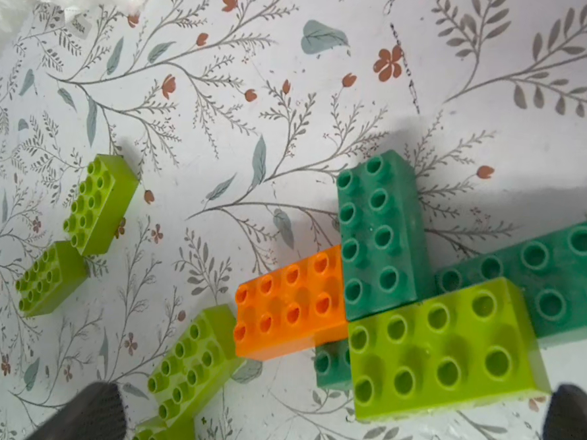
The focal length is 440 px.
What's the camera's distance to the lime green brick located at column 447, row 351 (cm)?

~14.7 cm

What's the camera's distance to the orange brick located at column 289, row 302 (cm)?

~19.9 cm

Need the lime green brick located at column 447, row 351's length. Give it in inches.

~2.6 in

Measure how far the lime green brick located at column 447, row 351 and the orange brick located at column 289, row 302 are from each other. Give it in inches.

~3.1 in

